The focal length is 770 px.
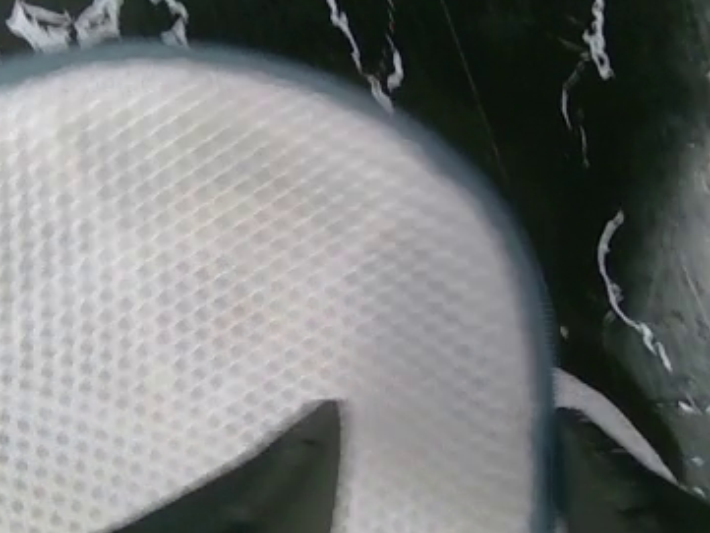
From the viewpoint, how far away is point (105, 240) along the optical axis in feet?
0.53

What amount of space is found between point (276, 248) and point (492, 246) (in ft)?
0.14

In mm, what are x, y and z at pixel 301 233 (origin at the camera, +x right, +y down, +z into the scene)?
(-10, -6, 155)

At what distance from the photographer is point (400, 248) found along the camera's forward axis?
0.15 meters

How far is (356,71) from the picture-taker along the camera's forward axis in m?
0.18

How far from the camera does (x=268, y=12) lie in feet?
0.60

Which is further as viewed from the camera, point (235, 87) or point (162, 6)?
point (162, 6)

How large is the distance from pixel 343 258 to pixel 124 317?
0.05 meters

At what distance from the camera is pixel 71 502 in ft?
0.54

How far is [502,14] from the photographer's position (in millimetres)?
165

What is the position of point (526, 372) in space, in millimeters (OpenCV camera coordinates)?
(34, 21, 147)

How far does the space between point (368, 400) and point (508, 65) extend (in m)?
0.08

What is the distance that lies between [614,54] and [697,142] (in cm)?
2.6

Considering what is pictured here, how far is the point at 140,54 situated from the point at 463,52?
2.60 inches

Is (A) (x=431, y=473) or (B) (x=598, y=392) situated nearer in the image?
(A) (x=431, y=473)

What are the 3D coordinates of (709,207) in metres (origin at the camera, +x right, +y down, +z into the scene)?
(0.078, -0.013, 0.162)

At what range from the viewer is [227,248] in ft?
0.52

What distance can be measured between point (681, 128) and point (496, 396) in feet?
0.23

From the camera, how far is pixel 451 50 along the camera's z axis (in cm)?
17.1

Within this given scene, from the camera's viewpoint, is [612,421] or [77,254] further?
[612,421]

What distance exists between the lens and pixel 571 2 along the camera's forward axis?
160 millimetres
